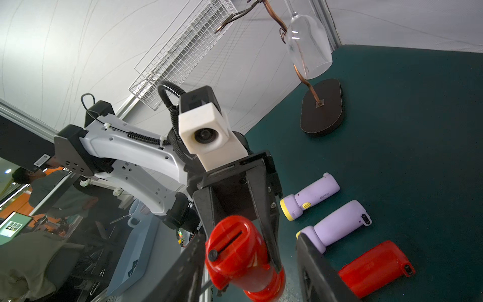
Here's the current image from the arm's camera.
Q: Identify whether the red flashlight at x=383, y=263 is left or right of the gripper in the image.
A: right
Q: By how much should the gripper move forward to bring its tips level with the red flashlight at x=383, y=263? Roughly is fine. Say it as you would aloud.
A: six centimetres
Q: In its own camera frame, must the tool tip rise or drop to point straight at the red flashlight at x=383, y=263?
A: down
